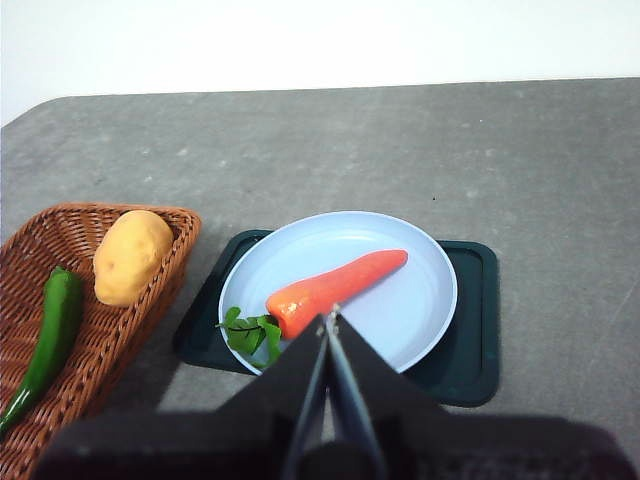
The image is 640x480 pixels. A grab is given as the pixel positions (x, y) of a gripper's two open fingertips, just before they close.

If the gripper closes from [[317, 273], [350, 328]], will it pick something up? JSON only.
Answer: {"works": true}

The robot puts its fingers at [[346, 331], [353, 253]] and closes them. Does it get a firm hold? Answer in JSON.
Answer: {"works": true}

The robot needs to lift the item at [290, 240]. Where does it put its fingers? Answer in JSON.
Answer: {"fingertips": [[337, 264], [337, 333]]}

